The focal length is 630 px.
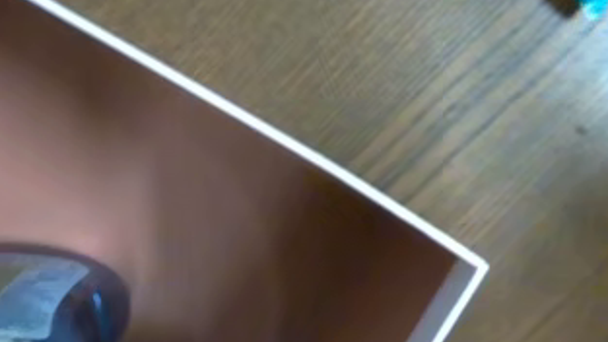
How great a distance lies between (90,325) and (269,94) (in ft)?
0.360

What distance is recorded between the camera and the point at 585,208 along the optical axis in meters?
0.269

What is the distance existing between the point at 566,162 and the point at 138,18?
17.5 cm

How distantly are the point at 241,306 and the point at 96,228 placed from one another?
67mm

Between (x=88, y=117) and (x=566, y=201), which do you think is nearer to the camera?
(x=88, y=117)

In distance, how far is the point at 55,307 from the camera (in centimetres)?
18.2

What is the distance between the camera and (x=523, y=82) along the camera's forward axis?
0.260 m

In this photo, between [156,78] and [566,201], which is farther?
[566,201]

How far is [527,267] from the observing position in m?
0.268

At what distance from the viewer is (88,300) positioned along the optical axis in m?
0.210

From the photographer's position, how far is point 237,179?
0.818 ft

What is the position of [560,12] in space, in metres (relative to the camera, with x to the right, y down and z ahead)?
(0.094, -0.059, 0.259)

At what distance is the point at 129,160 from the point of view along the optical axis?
0.243 meters

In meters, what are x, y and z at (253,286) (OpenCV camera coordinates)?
(-0.021, 0.047, 0.254)

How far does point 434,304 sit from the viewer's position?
0.178 m

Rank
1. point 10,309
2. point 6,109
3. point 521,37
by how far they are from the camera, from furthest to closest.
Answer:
point 521,37 > point 6,109 > point 10,309

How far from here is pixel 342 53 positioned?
0.821 feet

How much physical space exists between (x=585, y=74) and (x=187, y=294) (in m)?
0.176

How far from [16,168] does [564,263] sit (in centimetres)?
22.2

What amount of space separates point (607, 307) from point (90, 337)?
0.205 metres

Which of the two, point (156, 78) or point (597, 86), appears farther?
point (597, 86)

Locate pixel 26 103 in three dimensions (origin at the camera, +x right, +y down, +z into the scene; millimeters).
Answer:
(-109, -27, 235)

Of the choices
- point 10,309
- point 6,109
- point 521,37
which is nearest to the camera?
point 10,309
